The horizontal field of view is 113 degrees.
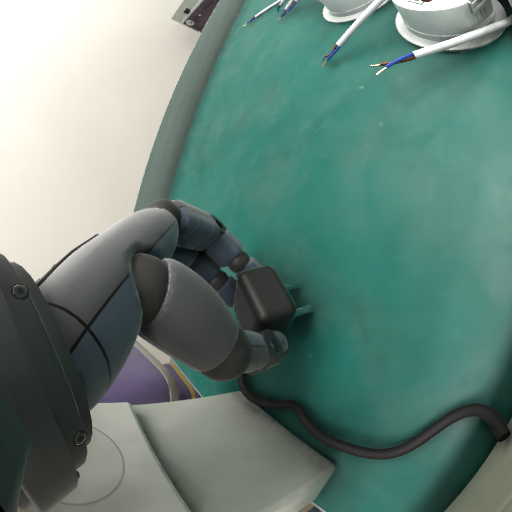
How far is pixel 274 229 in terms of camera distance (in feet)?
0.632

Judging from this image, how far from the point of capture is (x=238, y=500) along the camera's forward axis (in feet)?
0.267

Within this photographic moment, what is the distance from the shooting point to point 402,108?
12.3 cm

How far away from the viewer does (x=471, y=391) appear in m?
0.077

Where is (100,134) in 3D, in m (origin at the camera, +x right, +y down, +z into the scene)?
(-0.896, -0.700, 1.193)

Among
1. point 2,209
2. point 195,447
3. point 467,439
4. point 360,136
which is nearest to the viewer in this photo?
point 467,439

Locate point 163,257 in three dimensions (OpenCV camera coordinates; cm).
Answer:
(-3.2, 0.1, 8.7)

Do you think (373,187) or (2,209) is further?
(2,209)

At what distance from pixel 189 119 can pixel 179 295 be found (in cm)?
39.3

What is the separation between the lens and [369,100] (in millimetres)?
141

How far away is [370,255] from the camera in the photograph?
0.132 m

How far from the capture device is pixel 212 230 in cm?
13.8

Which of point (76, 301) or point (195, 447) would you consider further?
point (195, 447)

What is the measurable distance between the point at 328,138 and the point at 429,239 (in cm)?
10.0

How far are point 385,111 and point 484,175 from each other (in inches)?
2.96

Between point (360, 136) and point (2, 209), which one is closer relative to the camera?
point (360, 136)

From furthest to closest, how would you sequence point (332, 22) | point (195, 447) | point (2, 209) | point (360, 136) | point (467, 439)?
1. point (2, 209)
2. point (332, 22)
3. point (360, 136)
4. point (195, 447)
5. point (467, 439)

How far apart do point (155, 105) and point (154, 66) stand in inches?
11.40

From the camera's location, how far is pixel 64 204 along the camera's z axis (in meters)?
1.152

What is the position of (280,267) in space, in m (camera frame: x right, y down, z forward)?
(0.017, 0.008, 0.182)

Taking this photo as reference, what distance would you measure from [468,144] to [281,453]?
0.199 m

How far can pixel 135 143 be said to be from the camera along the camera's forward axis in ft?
4.397

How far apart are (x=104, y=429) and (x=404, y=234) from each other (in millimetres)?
182
